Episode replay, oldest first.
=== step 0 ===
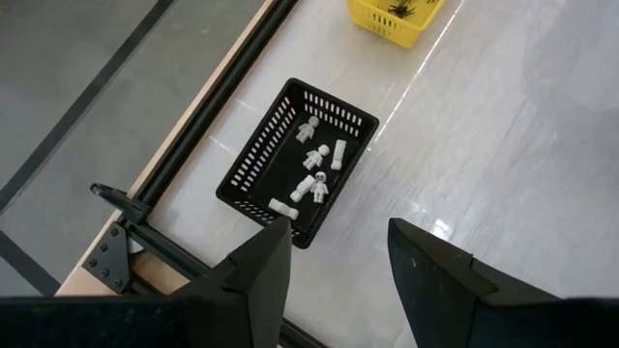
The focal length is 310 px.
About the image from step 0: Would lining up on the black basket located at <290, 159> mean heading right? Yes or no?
no
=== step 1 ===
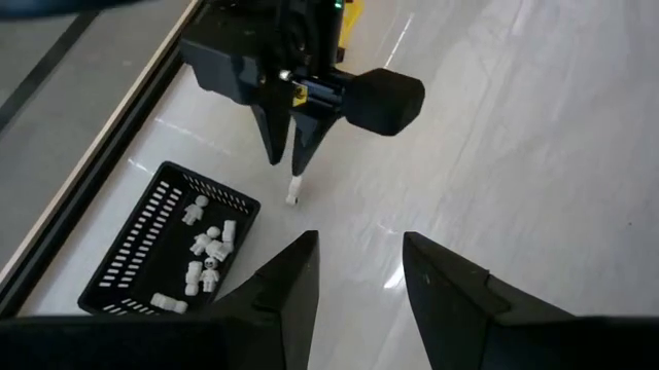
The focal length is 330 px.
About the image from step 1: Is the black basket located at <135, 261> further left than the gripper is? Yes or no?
yes
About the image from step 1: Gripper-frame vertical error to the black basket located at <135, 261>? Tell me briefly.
134 mm down.
